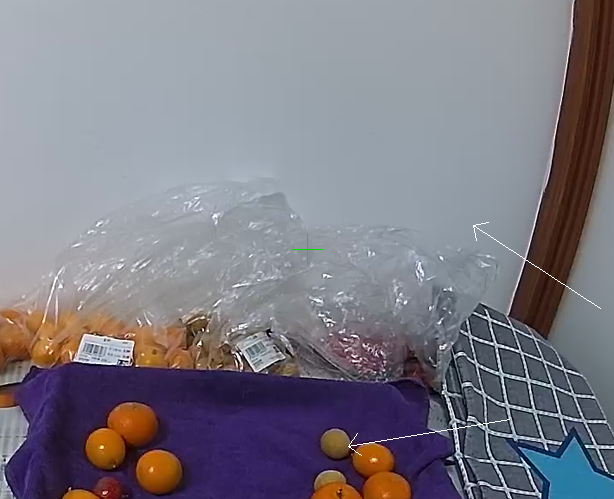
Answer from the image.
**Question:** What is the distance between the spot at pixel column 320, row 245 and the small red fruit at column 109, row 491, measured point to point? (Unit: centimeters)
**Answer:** 34cm

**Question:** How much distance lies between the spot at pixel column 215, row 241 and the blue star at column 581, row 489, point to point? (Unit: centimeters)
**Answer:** 47cm

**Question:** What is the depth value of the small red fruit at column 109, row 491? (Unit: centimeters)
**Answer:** 32cm

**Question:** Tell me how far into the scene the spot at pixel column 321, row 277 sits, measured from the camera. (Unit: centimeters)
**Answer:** 59cm

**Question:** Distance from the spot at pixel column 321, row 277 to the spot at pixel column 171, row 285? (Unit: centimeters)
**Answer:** 16cm

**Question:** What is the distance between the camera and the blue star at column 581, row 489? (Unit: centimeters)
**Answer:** 46cm

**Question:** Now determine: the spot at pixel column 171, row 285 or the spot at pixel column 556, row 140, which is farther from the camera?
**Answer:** The spot at pixel column 556, row 140

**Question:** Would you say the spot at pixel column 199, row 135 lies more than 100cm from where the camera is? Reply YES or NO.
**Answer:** NO

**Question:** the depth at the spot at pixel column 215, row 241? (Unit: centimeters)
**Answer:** 59cm

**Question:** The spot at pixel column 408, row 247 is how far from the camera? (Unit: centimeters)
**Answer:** 54cm

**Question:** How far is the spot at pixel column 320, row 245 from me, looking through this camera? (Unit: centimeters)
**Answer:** 58cm

